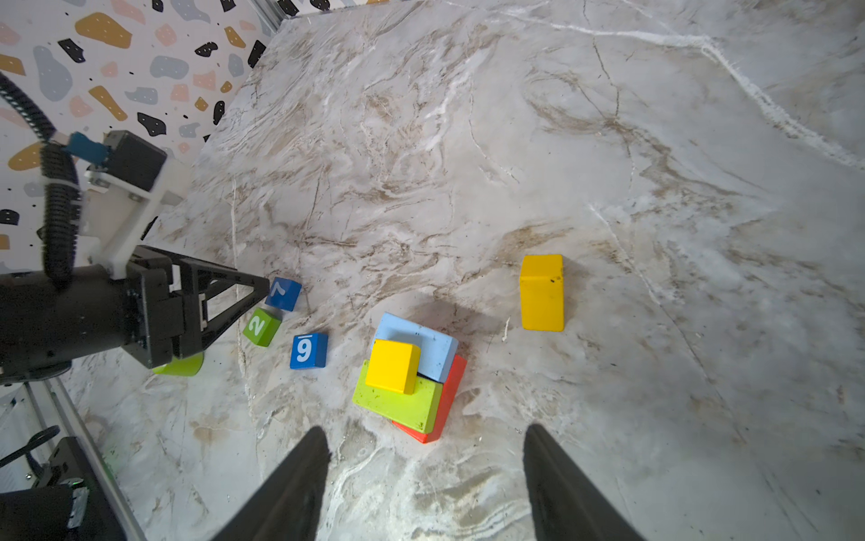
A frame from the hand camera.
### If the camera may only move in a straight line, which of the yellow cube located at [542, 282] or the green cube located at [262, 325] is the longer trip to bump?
The green cube

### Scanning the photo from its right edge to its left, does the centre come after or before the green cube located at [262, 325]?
Before

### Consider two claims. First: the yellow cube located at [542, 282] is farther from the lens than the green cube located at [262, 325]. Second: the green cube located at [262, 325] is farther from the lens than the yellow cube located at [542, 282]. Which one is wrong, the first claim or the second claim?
The first claim

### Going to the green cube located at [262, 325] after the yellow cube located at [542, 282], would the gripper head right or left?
Left

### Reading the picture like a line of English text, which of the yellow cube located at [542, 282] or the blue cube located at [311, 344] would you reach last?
The yellow cube

